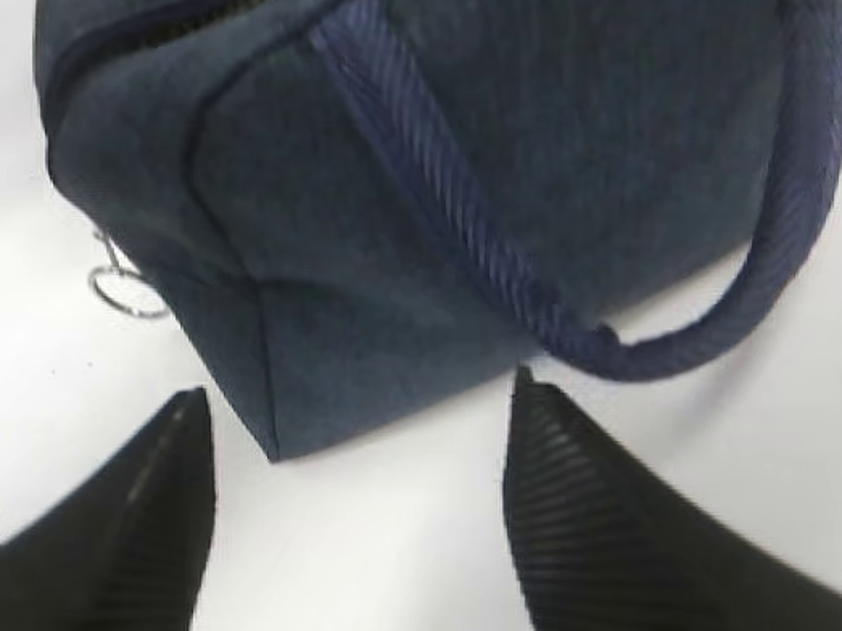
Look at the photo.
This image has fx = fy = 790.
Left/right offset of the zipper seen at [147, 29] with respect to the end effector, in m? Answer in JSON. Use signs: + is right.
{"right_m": -0.045}
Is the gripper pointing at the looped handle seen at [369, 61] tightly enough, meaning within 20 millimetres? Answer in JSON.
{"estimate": false}
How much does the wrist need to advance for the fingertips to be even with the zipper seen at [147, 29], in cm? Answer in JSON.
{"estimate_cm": 8.1}
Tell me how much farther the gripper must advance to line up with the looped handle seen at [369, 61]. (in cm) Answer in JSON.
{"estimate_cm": 5.6}
